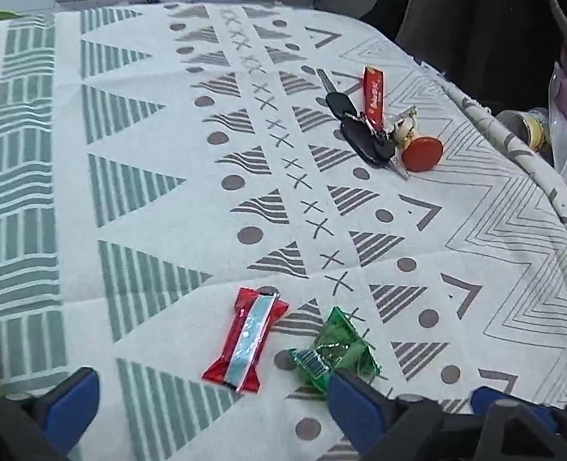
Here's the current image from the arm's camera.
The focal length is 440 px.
What's the depth to the red bar at <247, 339>? Measure in mm.
262
What's the distance to the patterned cloth at <125, 122> from the camera position? Measure in mm.
348
In this photo, does the green packet at <333, 351> lie less than 140 mm from the point the shot was taken from? Answer yes or no.
No.
How far is the surface at <198, 96> from me, looking through this camera? Measure in mm.
386
